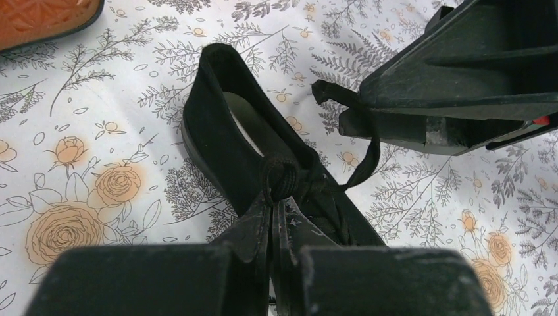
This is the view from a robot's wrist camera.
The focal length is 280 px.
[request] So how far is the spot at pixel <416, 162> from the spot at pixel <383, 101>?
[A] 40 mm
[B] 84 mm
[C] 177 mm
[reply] [C]
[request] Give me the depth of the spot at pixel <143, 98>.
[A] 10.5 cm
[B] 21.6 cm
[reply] [B]
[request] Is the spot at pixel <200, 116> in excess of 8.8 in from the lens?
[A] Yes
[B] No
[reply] [B]
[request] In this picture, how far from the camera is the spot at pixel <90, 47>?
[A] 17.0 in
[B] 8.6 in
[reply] [B]
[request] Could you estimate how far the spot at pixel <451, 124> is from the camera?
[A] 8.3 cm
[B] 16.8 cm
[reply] [B]
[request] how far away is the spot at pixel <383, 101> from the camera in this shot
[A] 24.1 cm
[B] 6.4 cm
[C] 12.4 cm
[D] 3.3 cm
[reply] [C]
